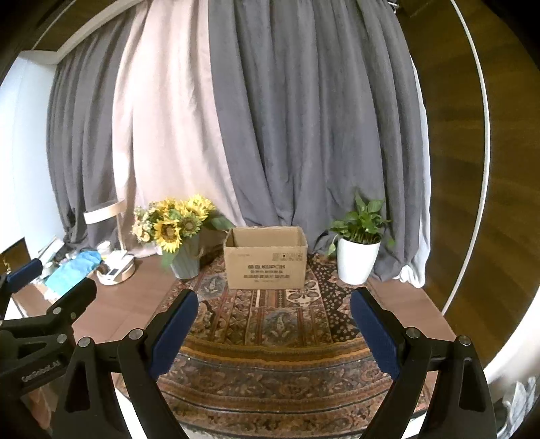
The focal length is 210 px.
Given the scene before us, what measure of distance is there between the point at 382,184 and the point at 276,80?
465 millimetres

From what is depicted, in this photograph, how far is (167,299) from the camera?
550mm

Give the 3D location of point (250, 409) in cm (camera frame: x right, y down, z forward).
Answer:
(-4.1, 31.7, 27.0)

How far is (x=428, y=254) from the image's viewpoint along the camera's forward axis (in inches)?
21.32

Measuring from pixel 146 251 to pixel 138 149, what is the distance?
43.5 cm

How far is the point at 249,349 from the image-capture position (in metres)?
0.41

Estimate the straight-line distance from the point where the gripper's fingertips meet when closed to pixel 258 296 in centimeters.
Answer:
48.2

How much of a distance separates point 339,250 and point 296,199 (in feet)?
0.77

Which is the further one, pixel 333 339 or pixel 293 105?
pixel 293 105

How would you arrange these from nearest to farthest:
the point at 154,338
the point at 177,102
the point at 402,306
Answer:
1. the point at 154,338
2. the point at 402,306
3. the point at 177,102

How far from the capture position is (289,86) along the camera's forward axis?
0.56 meters

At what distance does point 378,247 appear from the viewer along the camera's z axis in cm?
57.0

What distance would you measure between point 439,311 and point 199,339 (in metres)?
0.68

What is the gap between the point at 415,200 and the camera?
0.51 metres

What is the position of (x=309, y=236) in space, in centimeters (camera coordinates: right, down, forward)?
(12.8, 1.6, 72.1)

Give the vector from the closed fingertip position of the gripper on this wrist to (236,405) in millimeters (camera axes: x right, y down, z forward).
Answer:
(-68, 279, 147)

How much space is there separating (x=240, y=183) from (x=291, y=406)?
2.153 feet

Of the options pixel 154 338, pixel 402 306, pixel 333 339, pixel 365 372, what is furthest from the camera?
pixel 402 306

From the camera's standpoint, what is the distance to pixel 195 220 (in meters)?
0.56

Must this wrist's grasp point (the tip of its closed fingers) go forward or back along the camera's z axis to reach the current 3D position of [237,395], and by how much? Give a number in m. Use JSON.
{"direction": "forward", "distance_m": 0.169}

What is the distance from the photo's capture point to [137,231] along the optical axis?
51.2 cm

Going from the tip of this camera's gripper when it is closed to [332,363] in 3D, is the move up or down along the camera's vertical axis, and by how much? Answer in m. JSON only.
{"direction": "down", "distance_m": 0.240}

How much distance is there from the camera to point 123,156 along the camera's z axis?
62.6 centimetres

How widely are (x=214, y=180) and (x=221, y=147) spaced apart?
0.13 m

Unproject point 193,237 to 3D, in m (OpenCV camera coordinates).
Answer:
(-0.246, 0.018, 0.606)

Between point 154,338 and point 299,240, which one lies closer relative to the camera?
point 154,338

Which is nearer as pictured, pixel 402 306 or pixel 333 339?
pixel 333 339
